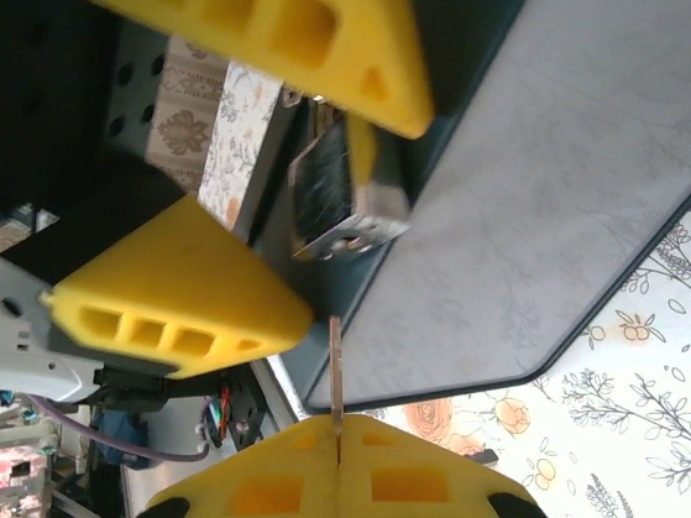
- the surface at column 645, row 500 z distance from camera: 0.18 m
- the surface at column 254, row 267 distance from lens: 0.14 m
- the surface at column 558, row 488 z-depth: 0.20 m
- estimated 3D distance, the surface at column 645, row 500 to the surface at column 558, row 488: 0.03 m
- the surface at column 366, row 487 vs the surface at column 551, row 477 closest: the surface at column 366, row 487
